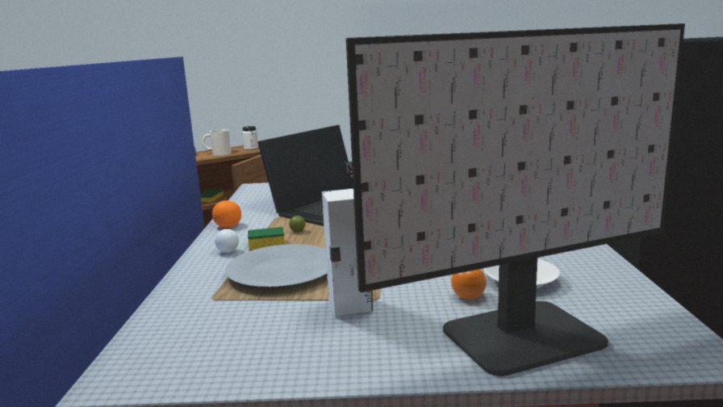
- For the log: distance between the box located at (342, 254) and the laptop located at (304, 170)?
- Around 76.9 cm
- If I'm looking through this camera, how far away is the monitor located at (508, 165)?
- Around 82.9 cm
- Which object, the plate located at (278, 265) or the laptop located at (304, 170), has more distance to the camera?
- The laptop
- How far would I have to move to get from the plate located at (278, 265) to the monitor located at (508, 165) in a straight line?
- Around 61.5 cm
